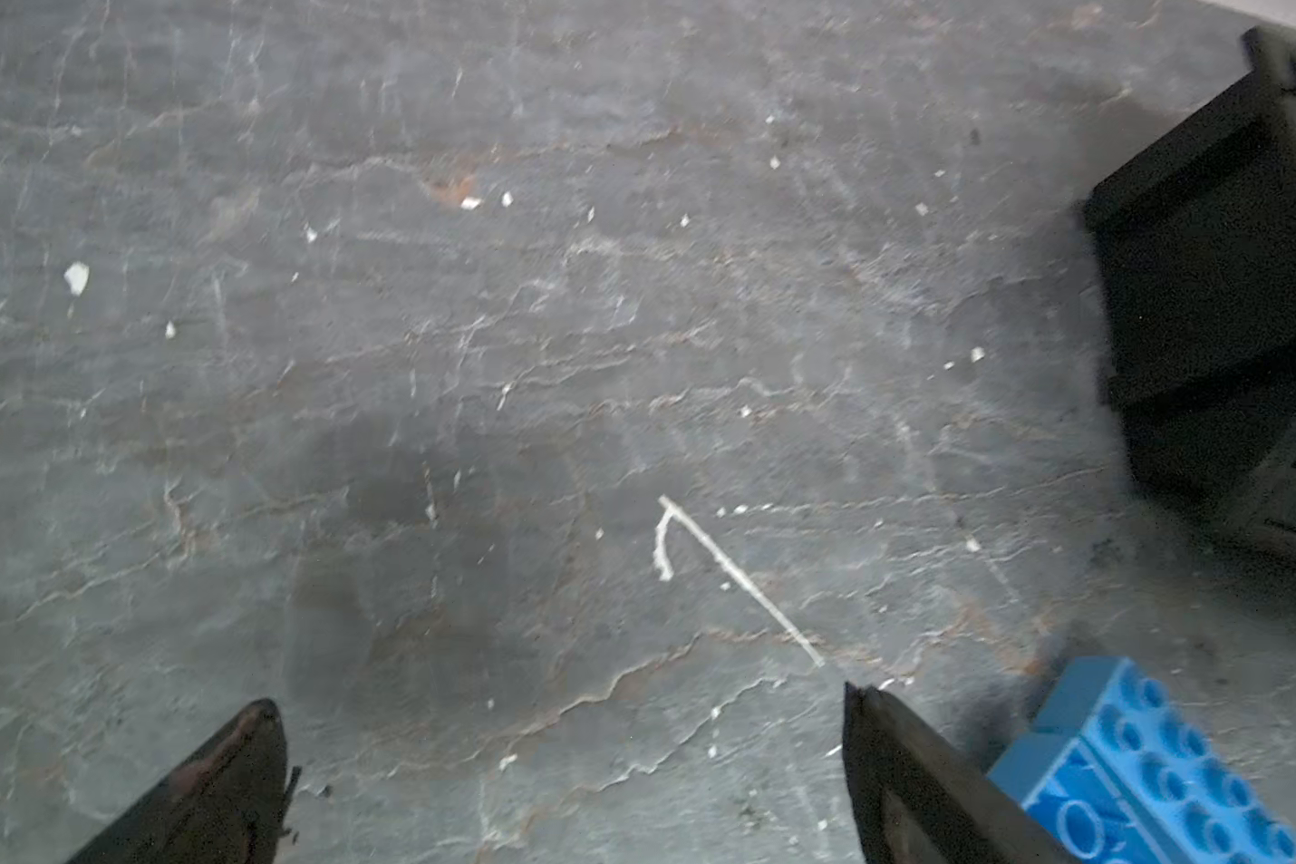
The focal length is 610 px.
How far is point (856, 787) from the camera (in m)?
0.09
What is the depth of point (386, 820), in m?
0.16
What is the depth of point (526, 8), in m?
0.28
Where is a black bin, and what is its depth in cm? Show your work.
Location: (1266, 229)
Edges: (1263, 28), (1263, 546)
Size in the image = 546 − 28 = 518 px
Real size ≈ 18.5 cm
Depth = focal length × real size / size in the image = 610 × 18.5 / 518 = 21.8 cm
